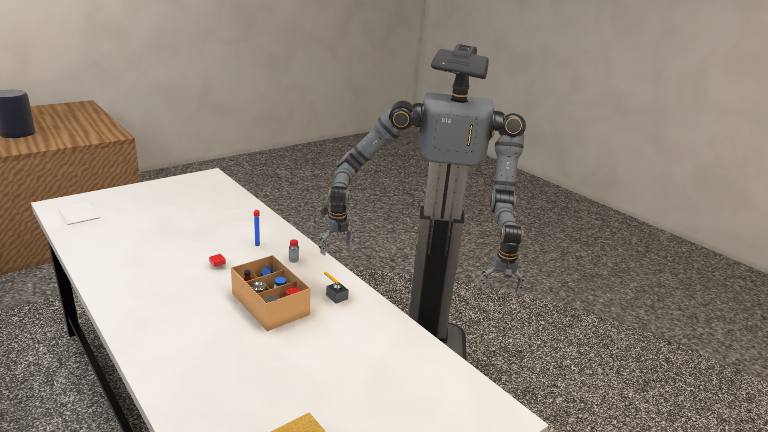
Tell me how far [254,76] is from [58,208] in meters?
3.048

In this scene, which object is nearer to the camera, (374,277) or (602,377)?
(602,377)

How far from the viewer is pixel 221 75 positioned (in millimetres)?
5229

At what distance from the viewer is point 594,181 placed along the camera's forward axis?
525.1 centimetres

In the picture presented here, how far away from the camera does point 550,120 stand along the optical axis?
5.473m

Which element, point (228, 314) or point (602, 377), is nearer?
point (228, 314)

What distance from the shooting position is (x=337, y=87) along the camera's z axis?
6102 millimetres

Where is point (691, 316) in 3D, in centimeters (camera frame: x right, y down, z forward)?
(200.7, 65.6, 369.2)

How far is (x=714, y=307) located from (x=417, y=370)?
285.6 cm

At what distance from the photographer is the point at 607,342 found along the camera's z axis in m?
3.378

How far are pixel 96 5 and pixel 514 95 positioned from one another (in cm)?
382.2

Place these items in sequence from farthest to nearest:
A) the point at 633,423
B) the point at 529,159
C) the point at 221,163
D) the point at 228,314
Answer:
the point at 529,159
the point at 221,163
the point at 633,423
the point at 228,314

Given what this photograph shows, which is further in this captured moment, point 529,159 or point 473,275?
point 529,159

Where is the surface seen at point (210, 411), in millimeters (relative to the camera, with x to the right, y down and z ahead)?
(-511, 576, 1666)

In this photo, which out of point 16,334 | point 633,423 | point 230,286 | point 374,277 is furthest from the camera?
point 374,277

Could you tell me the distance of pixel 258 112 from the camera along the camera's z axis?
18.437 feet

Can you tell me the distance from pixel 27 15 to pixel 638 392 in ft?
15.608

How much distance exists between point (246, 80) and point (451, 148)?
369.5cm

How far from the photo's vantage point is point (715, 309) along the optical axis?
3788 millimetres

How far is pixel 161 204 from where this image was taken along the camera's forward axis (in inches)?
111.82

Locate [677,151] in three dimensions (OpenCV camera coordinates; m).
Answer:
(2.387, -0.525, 4.600)

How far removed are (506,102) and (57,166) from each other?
4125mm

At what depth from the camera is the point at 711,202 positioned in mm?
4484
